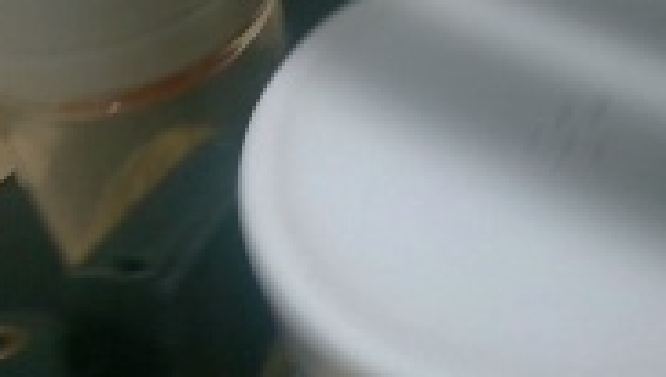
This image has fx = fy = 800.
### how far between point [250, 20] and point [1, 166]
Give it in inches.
7.5 in.

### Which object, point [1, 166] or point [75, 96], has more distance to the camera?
Point [1, 166].

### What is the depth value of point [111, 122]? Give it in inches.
5.7 in.

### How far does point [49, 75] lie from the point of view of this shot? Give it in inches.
5.4 in.

